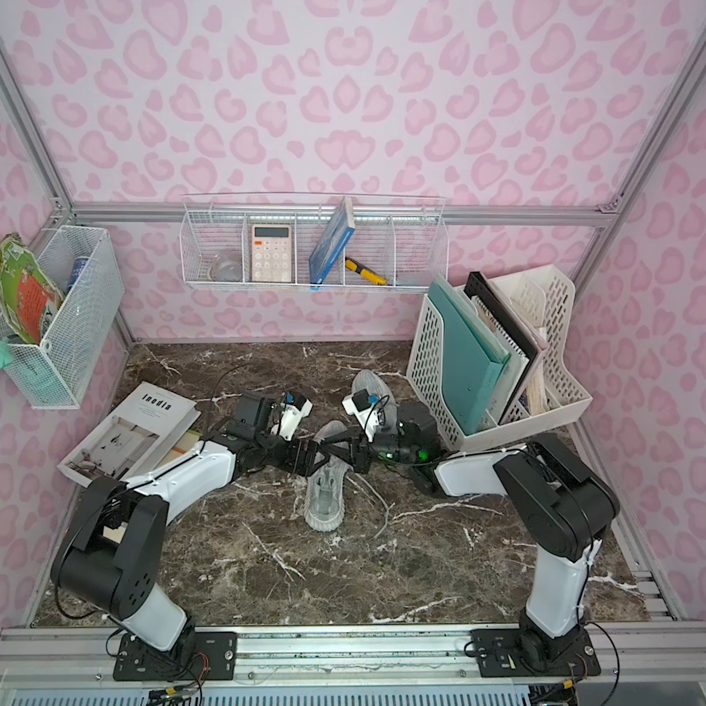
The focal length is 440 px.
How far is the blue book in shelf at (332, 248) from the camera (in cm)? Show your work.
Opposite edges: (310, 286), (353, 210)
Physical span ~ 19.3 cm
Span in the image = sqrt((353 - 310)**2 + (286 - 210)**2) = 87 px
Depth = focal length * physical span / span in the image = 440 * 19.3 / 87 = 97.6 cm
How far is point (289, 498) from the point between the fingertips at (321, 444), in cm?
15.3
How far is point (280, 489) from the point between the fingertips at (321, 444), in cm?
15.7
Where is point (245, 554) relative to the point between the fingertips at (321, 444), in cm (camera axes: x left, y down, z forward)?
15.0, 21.3, -1.5
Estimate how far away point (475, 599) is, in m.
0.811
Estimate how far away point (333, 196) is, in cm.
96.0
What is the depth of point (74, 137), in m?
0.860
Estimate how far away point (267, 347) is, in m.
1.221
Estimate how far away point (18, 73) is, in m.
0.780
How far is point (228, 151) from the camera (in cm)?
89.2
